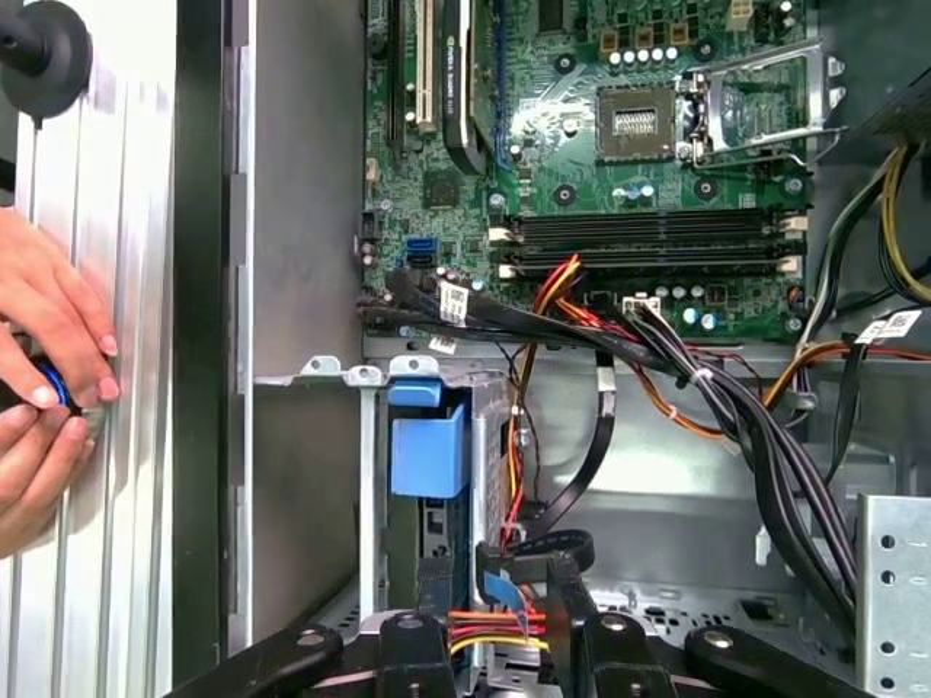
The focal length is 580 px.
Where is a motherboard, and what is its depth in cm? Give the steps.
Position in the image: (541, 131)
Edge pixels: (365, 171), (808, 171)
Apparent size = 808 - 365 = 443 px
Real size ≈ 24.1 cm
Distance from the camera = focal length * real size / apparent size = 580 * 24.1 / 443 = 31.6 cm
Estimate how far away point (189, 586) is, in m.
0.195
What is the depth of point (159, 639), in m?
0.399
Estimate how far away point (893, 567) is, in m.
0.162
